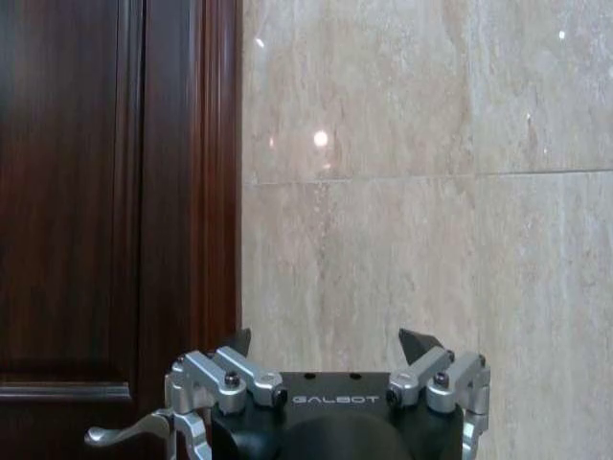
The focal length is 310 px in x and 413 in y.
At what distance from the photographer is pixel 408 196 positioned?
32.5cm

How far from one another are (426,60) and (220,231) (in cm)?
25.9

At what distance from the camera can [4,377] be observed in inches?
18.37

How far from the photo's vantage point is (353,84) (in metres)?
0.338

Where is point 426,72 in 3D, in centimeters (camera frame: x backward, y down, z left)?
(-33.1, -13.2, -12.6)

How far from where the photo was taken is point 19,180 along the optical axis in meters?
0.478

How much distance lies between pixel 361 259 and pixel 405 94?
0.465ft

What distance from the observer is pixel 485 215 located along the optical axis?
316 mm

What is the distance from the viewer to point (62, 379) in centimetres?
45.7

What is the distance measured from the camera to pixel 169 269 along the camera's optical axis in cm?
44.7

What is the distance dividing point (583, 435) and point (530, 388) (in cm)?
5.5

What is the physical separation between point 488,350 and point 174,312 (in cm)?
39.8

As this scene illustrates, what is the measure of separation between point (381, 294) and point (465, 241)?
0.314 ft

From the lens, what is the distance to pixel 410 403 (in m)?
0.126

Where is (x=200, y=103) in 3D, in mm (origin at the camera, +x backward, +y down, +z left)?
(-338, -108, 120)

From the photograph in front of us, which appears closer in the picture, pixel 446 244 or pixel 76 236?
pixel 446 244

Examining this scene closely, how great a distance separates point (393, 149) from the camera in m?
0.330

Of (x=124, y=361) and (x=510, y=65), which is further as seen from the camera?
(x=124, y=361)

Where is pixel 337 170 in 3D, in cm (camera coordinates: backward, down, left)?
(-33.4, -5.3, -3.0)

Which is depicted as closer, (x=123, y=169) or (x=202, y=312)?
(x=202, y=312)

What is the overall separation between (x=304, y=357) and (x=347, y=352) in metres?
0.046
